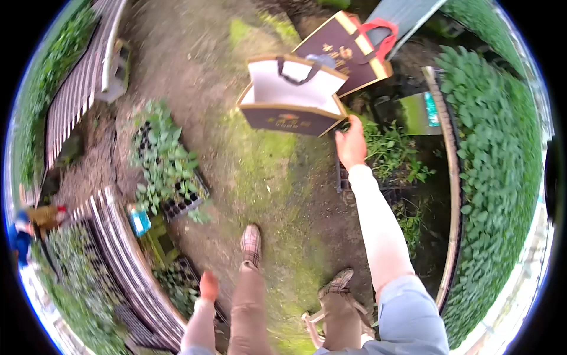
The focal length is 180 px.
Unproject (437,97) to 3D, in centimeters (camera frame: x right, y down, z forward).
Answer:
(61.7, -33.8, 47.1)

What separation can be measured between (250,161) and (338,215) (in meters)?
0.483

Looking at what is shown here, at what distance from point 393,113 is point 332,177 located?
51.5 centimetres

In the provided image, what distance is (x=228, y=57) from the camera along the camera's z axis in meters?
0.735

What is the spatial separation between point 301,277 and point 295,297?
15.0 cm

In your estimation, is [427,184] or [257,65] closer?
[257,65]

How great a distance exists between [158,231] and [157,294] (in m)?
0.307

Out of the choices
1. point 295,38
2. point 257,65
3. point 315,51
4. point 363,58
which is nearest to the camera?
point 257,65

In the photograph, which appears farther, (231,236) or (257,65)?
(231,236)

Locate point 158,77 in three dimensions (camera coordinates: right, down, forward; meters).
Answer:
(-0.717, -0.596, 0.734)

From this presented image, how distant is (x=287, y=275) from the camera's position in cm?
86.0

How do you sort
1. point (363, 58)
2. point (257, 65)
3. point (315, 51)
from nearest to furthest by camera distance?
point (257, 65), point (363, 58), point (315, 51)

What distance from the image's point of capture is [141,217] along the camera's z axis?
60.9 cm

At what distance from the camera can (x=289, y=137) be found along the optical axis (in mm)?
786

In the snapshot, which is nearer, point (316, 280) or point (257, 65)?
point (257, 65)

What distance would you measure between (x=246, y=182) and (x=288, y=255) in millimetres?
408

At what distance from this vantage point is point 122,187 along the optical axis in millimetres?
909

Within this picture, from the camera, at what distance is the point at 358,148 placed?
430 millimetres

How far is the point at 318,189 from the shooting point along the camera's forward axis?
0.822 metres

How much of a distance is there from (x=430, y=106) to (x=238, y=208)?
96.1 cm

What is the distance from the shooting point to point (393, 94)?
83.0cm

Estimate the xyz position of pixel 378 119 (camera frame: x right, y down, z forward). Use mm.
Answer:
(513, -334, 846)

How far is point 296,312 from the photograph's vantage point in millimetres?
894
